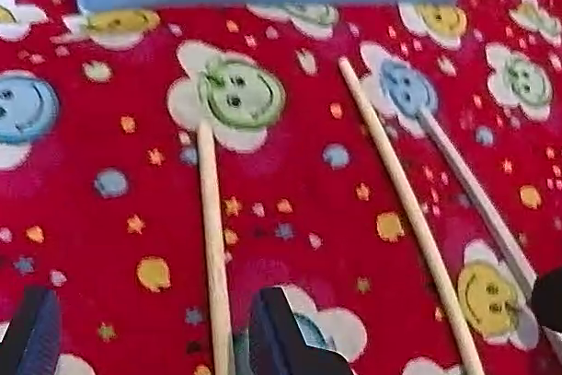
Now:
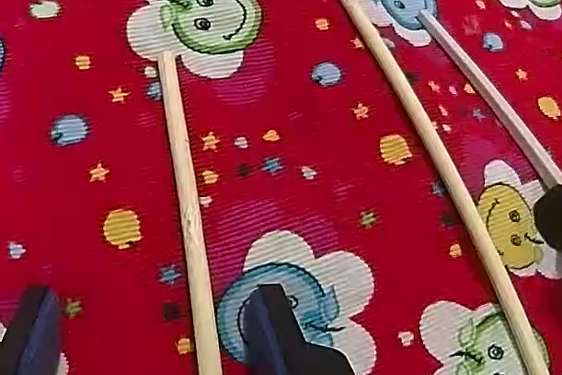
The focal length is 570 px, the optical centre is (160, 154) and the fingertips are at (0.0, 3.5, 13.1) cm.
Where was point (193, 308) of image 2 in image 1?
[214, 347]
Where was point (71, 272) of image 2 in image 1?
[105, 306]
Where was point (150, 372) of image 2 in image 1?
out of view
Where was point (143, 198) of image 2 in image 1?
[172, 250]
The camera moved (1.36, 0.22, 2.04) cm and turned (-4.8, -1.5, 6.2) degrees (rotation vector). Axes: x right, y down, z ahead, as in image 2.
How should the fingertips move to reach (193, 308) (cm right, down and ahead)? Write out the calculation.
In image 1: (214, 347)
Lens distortion: small
Without the rotation = (214, 347) rotated by (4.8, 1.5, -6.2) degrees = (245, 288)
Disparity in x = 245 - 193 = 52 px
Pixels from centre = 245 - 160 = 85 px
Depth = (focal length × move right - pixels from centre × move ahead) / disparity = (570 × 1.36 - 85 × 2.04) / 52 = (775.2 - 173.4) / 52 = 601.8 / 52 = 11.6 cm
Right of the camera = (x - centre x) × depth / focal length = (193 - 160) × 11.6 / 570 = 0.7 cm
Down from the camera = (y - centre y) × depth / focal length = (308 - 154) × 11.6 / 570 = 3.1 cm
From the fingertips = (right, down, depth) - fingertips = (0.7, 3.1, 11.6) - (0.0, 3.5, 13.1) = (0.7, -0.4, -1.5) cm
Is that point where the fingertips would close? yes
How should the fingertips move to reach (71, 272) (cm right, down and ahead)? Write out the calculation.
In image 1: (105, 306)
Lens distortion: small
Without the rotation = (105, 306) rotated by (4.8, 1.5, -6.2) degrees = (135, 260)
Disparity in x = 135 - 71 = 64 px
Pixels from centre = 135 - 160 = -25 px
Depth = (focal length × move right - pixels from centre × move ahead) / disparity = (570 × 1.36 - (-25) × 2.04) / 64 = (775.2 - (-51)) / 64 = 826.2 / 64 = 12.9 cm
Right of the camera = (x - centre x) × depth / focal length = (71 - 160) × 12.9 / 570 = -2.0 cm
Down from the camera = (y - centre y) × depth / focal length = (272 - 154) × 12.9 / 570 = 2.7 cm
From the fingertips = (right, down, depth) - fingertips = (-2.0, 2.7, 12.9) - (0.0, 3.5, 13.1) = (-2.0, -0.8, -0.2) cm
Is that point where the fingertips would close? maybe
